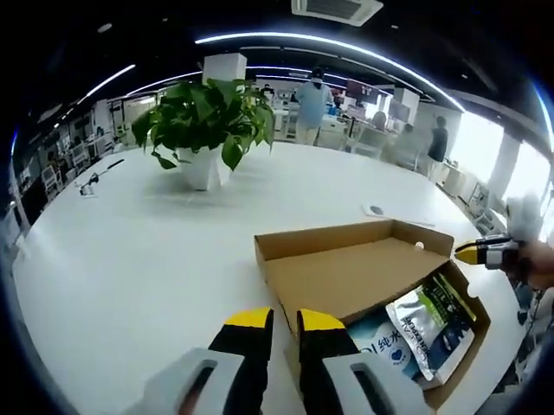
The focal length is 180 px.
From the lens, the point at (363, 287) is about 7.5 inches away.
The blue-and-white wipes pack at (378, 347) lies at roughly 6.1 inches from the camera.
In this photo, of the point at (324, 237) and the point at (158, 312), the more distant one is the point at (324, 237).
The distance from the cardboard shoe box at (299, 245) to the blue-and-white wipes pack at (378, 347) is 7.6 inches.
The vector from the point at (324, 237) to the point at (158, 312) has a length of 11.4 inches.
